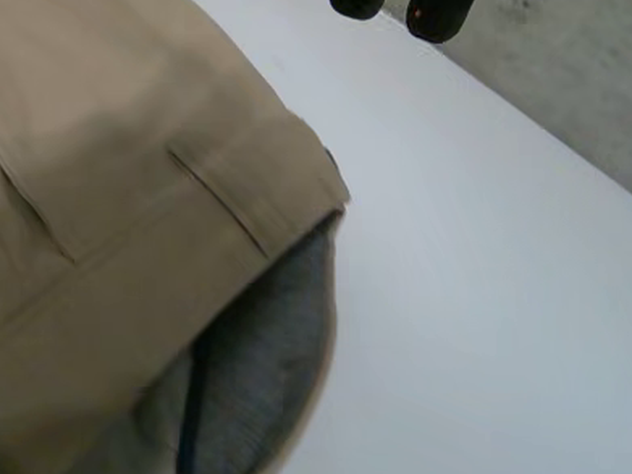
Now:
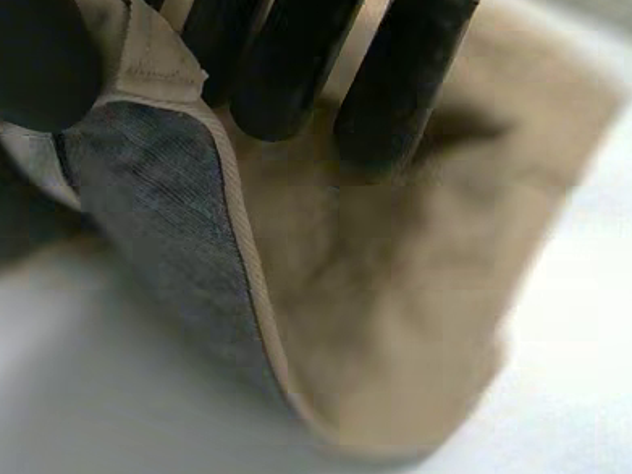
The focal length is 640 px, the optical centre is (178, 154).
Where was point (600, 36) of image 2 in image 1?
[485, 107]
